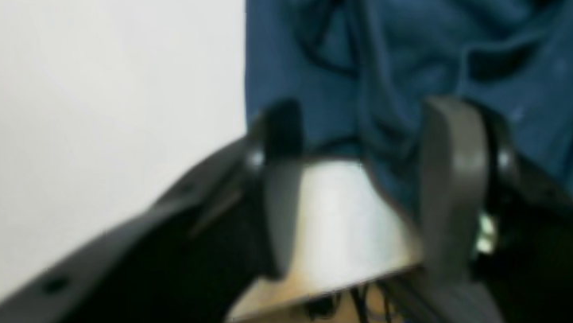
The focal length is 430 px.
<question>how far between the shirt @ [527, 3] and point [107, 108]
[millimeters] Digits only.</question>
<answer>138</answer>
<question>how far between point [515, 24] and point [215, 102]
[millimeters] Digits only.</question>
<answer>102</answer>
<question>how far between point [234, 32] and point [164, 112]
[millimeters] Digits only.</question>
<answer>33</answer>
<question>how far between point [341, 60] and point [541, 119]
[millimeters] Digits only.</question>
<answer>75</answer>
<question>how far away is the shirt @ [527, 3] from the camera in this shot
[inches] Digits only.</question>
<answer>5.2</answer>
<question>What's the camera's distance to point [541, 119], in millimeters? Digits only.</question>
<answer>140</answer>
